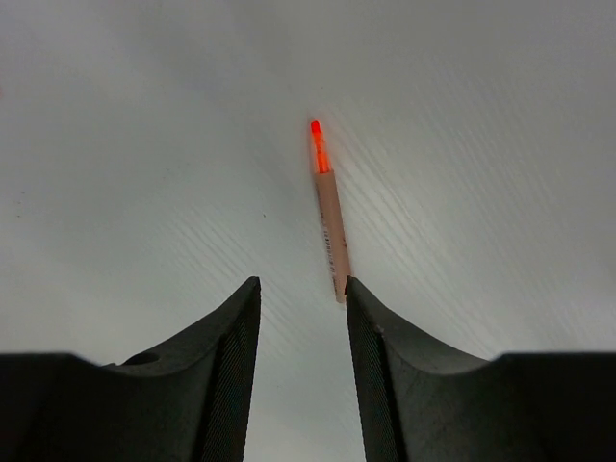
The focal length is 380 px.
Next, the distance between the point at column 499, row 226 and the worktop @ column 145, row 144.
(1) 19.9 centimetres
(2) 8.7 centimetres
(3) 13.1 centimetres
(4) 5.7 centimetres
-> 1
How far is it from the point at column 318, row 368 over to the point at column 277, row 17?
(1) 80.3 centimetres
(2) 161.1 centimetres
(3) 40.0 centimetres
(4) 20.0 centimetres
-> 4
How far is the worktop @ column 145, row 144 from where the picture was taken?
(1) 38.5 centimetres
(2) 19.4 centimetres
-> 2
